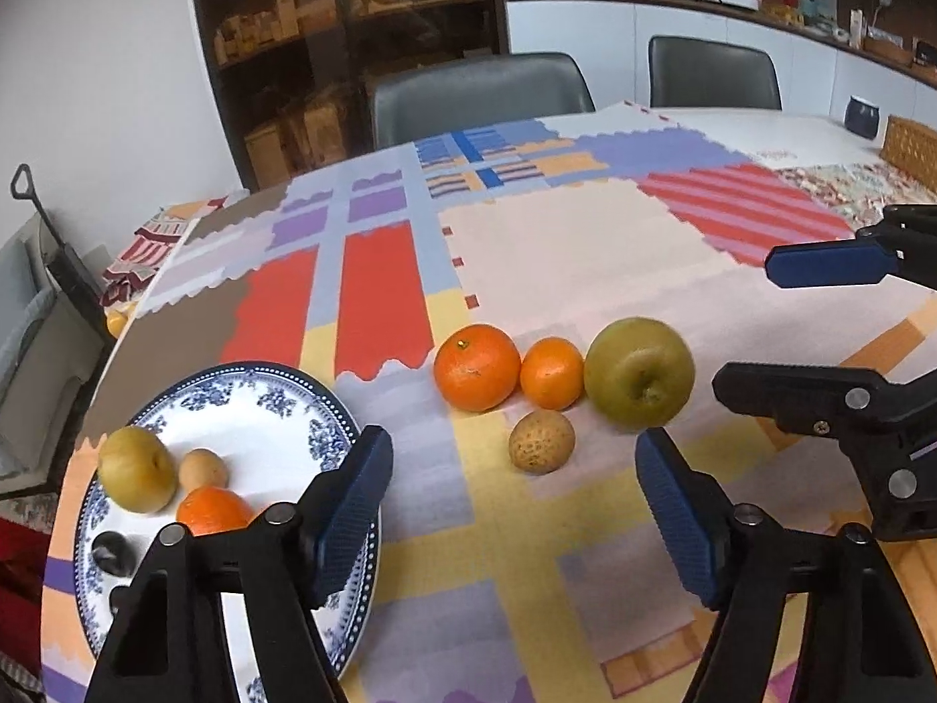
Input: Which side edge of the image is the small tan fruit at (202,470) close to, right or left?
Output: Left
Input: To swap the places of the small tan fruit at (202,470) and the yellow-green pear, which way in the image must the yellow-green pear move, left or right?
Output: Left
Input: If this photo were rotated 180 degrees, would the blue-and-white plate at (264,407) end up left of centre?
Output: No
Input: Which thirds line would the blue-and-white plate at (264,407) have to cross the centre of the frame to reach: left or right?
Output: Right
